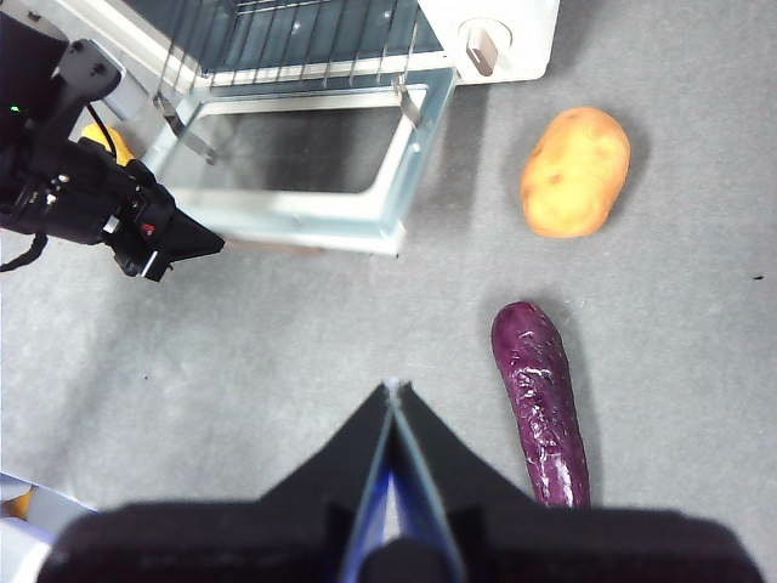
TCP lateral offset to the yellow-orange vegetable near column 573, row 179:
Right 11.2 centimeters.
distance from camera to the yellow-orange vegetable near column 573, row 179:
34.7 centimeters.
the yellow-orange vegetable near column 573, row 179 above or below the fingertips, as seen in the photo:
Above.
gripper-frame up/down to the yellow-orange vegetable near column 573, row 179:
Up 1.2 centimeters.
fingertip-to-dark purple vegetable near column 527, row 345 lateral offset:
Right 8.2 centimeters.
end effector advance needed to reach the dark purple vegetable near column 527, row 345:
19.2 centimeters.
